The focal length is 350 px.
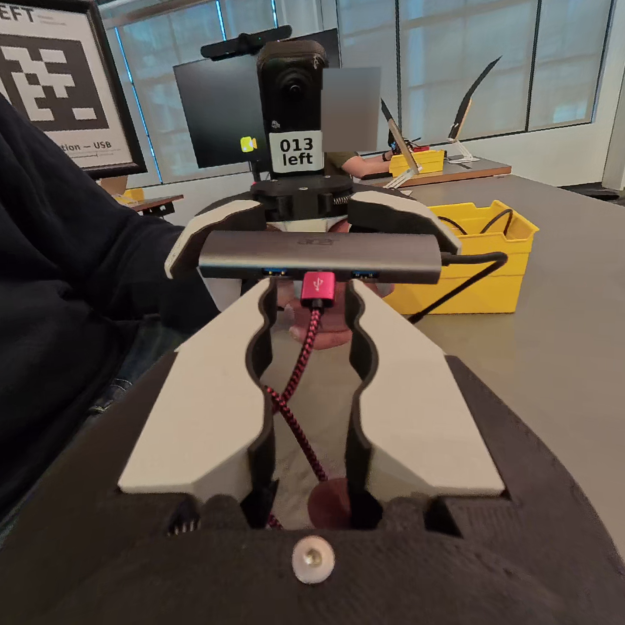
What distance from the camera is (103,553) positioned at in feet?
0.173

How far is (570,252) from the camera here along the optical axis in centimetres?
59.5

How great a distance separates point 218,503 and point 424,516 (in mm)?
37

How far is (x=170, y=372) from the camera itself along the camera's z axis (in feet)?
0.284

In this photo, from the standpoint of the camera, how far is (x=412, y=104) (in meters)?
4.588

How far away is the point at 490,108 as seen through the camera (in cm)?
443.7

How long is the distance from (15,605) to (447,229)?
181 mm

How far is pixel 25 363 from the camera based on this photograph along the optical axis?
28.5cm

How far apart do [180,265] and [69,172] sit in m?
0.318

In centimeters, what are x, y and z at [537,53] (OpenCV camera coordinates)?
(261.1, -299.7, 414.0)

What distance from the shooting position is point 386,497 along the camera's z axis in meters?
0.071

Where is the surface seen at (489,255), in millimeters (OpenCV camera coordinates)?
(92, -30, 184)

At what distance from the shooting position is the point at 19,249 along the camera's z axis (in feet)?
1.027

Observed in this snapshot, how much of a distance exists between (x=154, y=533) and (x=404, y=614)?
0.039 metres

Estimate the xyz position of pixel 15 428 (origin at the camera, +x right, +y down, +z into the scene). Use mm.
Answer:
(-229, 90, 270)

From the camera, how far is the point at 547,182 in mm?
4582
